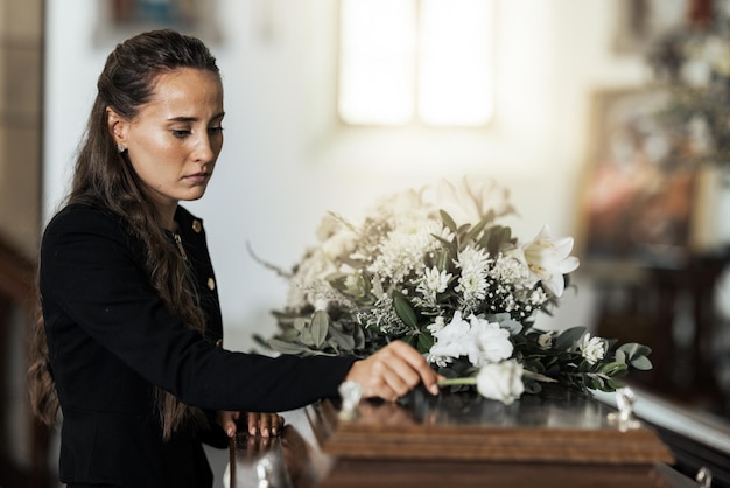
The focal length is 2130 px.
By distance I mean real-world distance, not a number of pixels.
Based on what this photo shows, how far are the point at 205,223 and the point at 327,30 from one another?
1.51 meters

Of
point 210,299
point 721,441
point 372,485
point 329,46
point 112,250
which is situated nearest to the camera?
point 372,485

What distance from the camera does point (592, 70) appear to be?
1510 cm

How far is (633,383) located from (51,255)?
33.8 ft

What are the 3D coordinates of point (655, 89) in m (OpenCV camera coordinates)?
(2.18, -1.16, 15.94)

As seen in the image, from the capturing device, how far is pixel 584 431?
2.98m

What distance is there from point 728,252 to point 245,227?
14.6ft

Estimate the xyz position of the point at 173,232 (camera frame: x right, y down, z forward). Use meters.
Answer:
(-0.41, -0.02, 4.51)

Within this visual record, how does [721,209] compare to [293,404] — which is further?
[721,209]

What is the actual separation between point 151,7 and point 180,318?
937 cm

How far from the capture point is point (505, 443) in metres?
2.96

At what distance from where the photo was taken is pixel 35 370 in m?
4.71

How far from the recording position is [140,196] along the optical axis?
4.14 m

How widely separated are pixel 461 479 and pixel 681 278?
12.5 meters

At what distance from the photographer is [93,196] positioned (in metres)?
4.04

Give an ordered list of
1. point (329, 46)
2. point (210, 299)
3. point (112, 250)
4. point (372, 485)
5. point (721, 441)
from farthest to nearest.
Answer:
point (329, 46)
point (721, 441)
point (210, 299)
point (112, 250)
point (372, 485)

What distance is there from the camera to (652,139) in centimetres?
1597

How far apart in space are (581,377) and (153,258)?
839 mm

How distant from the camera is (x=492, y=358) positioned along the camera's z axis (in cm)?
363

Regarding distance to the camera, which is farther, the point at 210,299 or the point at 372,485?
the point at 210,299

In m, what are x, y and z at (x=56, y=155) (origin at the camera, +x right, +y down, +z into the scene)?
(-1.82, -0.52, 12.59)

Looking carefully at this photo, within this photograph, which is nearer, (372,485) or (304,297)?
(372,485)

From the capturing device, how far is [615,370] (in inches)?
155
